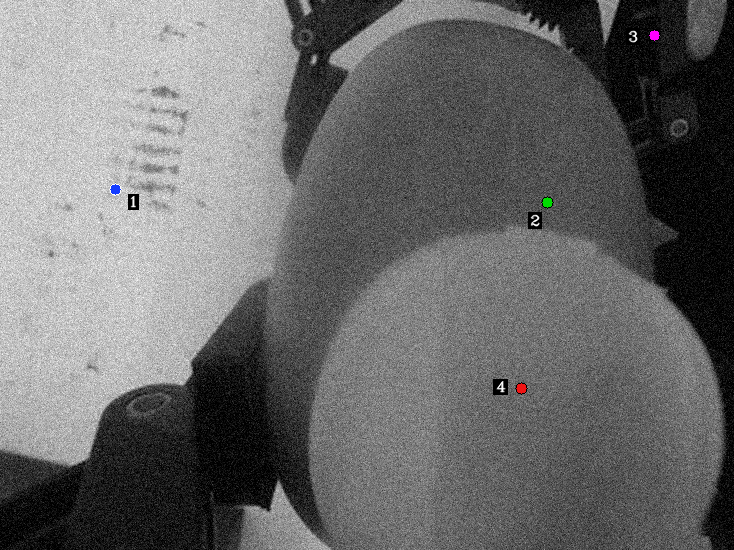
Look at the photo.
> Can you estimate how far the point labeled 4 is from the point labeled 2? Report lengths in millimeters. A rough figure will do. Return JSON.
{"result_mm": 28}
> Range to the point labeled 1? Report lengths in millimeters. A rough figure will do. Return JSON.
{"result_mm": 295}
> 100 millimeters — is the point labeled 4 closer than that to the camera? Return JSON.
{"result": true}
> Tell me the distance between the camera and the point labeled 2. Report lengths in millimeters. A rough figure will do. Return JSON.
{"result_mm": 71}
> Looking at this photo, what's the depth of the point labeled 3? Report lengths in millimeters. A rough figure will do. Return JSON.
{"result_mm": 156}
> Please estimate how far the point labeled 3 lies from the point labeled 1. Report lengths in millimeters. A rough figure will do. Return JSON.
{"result_mm": 278}
